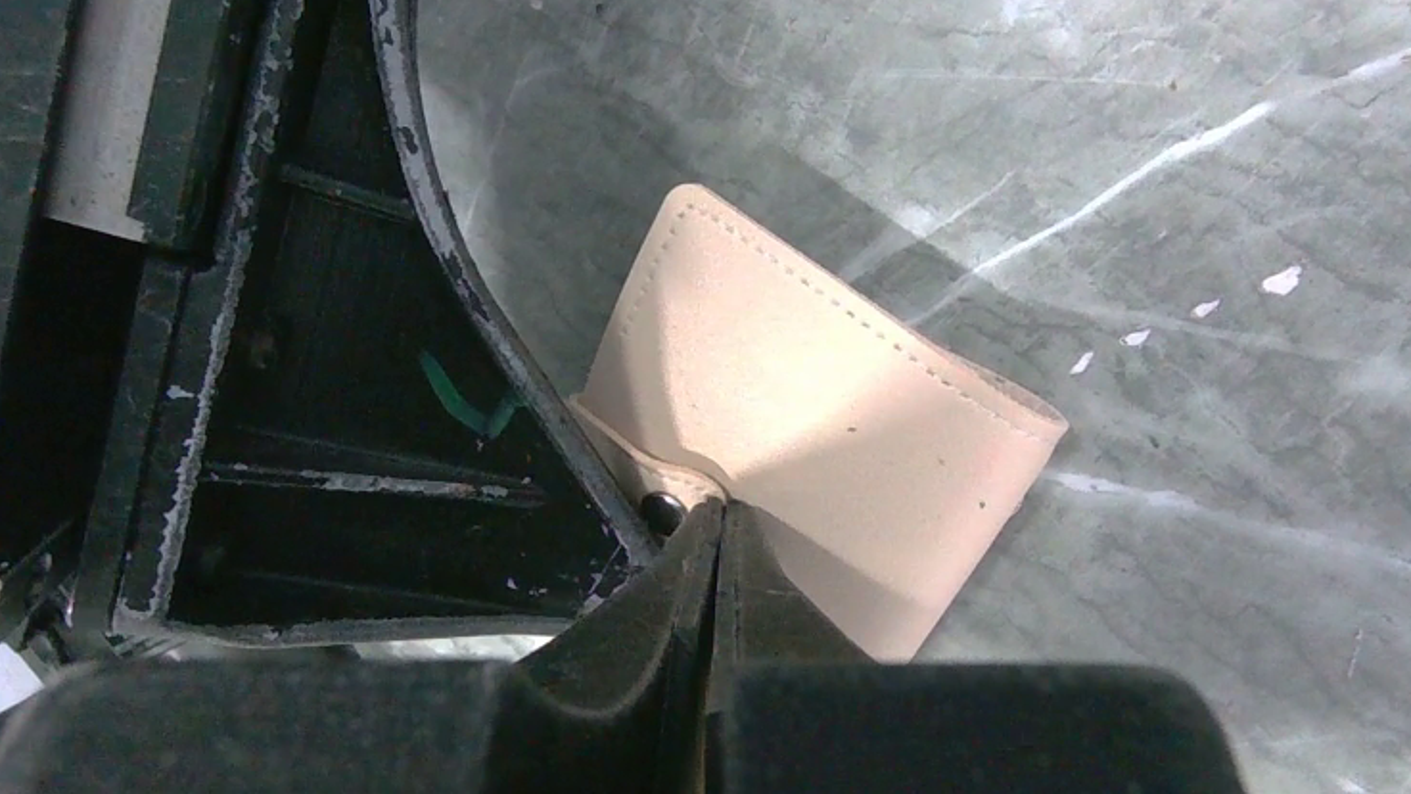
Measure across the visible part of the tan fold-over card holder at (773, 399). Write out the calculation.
Actual size ≈ 7.5 cm
Opposite edges: (614, 311), (988, 547)
Size in the image = √((988 − 614)² + (547 − 311)²) = 442 px
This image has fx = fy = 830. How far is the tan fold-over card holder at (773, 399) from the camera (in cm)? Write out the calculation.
Distance from the camera = focal length × actual size / size in the image = 830 × 7.5 / 442 = 14.1 cm
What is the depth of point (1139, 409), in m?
0.133
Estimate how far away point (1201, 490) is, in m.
0.133
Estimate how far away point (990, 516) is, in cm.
13.3
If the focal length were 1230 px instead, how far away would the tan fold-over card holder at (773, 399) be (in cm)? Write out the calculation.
Distance from the camera = focal length × actual size / size in the image = 1230 × 7.5 / 442 = 20.9 cm
